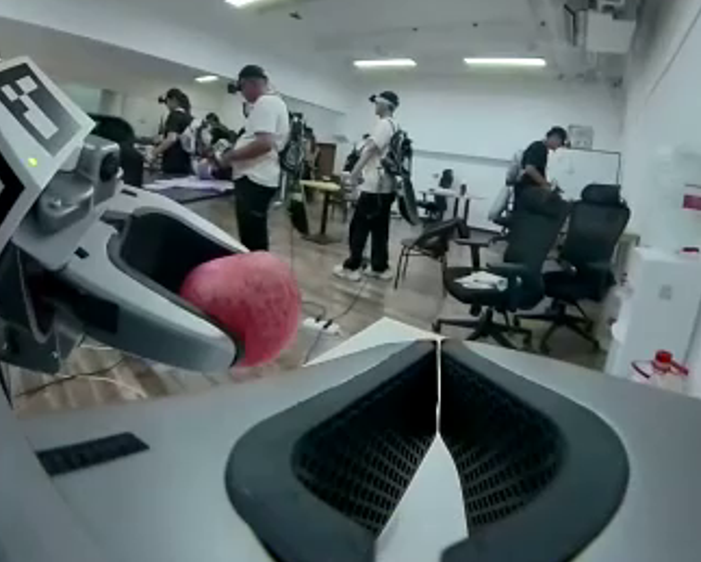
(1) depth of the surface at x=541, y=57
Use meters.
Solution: 3.25 m
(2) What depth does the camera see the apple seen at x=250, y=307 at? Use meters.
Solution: 0.19 m
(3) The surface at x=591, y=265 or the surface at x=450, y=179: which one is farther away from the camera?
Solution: the surface at x=450, y=179
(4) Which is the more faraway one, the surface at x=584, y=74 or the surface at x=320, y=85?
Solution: the surface at x=320, y=85
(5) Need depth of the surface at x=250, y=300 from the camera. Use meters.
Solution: 0.19 m
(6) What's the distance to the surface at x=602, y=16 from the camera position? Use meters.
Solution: 1.75 m
